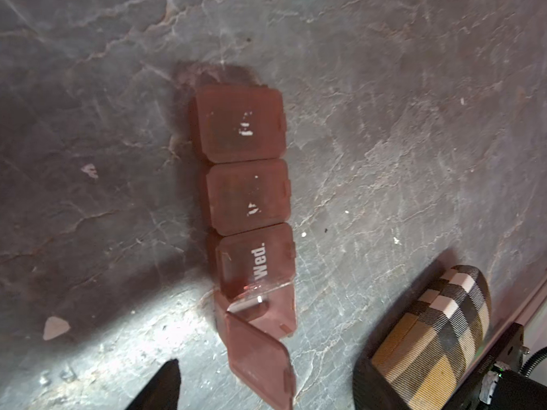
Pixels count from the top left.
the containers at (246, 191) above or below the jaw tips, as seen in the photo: above
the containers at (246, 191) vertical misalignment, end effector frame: up 2 inches
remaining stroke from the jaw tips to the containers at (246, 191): 2 inches
